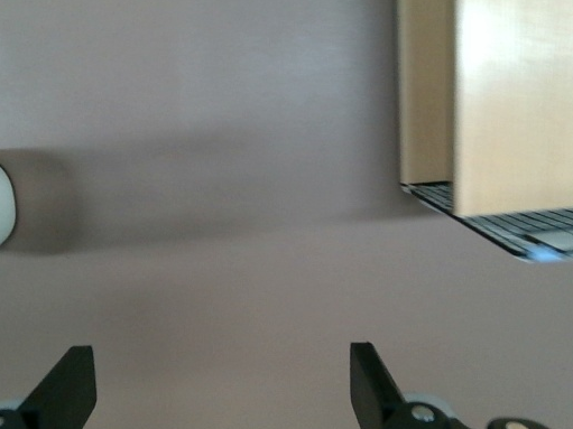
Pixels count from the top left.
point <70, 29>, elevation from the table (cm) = 0.0
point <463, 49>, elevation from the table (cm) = 15.4
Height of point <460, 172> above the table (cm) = 15.5
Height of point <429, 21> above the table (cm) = 2.9
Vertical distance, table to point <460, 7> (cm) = 15.4
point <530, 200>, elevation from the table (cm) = 15.5
